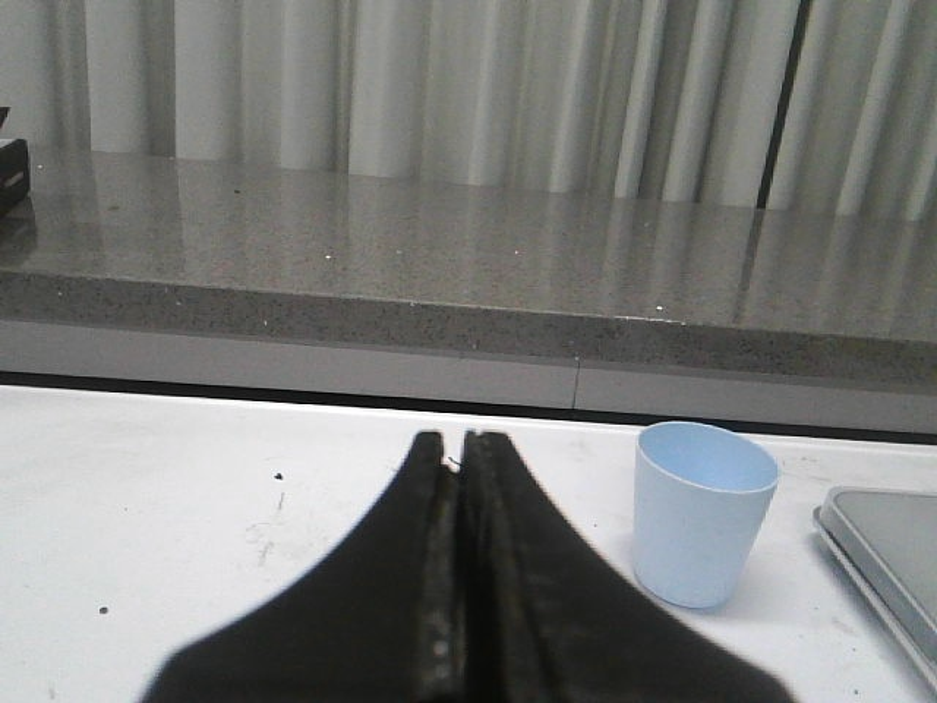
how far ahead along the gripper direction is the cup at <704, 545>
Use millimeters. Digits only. 219
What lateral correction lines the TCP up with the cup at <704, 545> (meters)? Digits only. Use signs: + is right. +0.128
